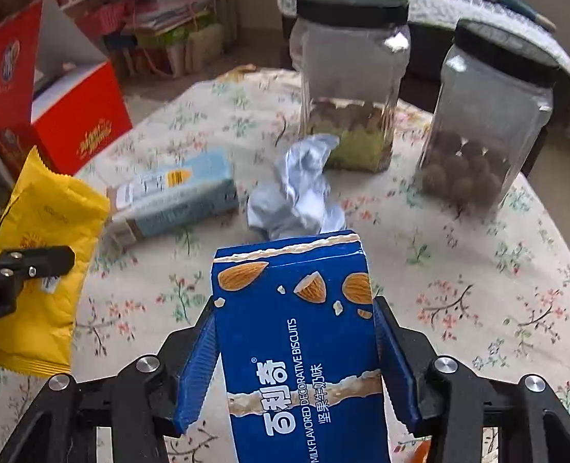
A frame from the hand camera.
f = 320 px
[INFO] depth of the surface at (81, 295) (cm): 23
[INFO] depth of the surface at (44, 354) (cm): 14
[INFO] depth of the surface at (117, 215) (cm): 24
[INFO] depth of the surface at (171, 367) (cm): 8
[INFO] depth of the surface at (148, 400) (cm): 7
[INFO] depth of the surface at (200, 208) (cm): 26
